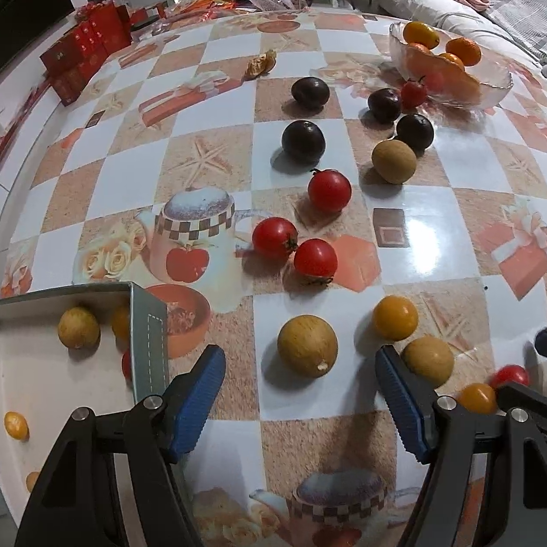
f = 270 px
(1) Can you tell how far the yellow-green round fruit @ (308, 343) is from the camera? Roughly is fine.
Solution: approx. 10cm
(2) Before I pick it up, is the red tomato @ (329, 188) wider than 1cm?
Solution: yes
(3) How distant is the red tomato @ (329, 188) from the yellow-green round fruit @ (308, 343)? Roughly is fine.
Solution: approx. 8cm
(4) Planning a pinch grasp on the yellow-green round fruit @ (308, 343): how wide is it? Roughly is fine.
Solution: approx. 3cm
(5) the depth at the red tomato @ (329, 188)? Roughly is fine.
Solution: approx. 13cm
